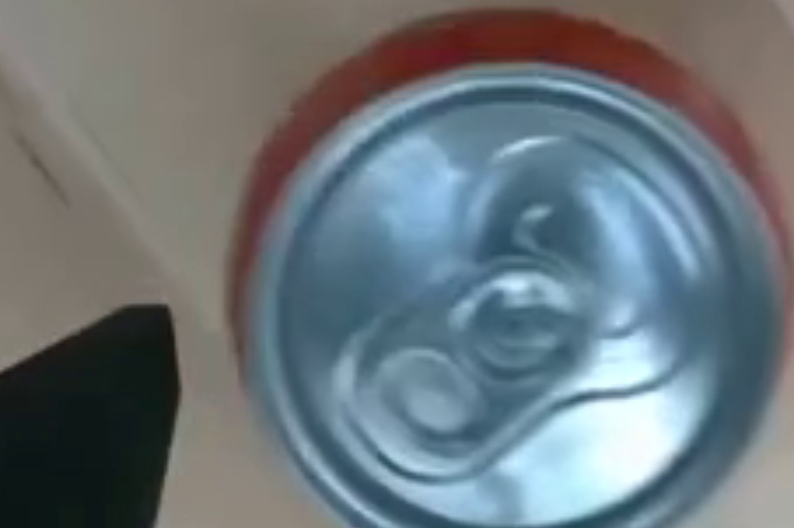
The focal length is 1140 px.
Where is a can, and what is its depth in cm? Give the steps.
Location: (515, 250)
Endpoints: (232, 295), (788, 295)
Size in pixels = 788 - 232 = 556 px
Real size ≈ 5.7 cm
Depth = focal length * real size / size in pixels = 1140 * 5.7 / 556 = 11.7 cm
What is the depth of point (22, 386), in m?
0.085
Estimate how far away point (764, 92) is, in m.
0.234
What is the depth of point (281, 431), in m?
0.117
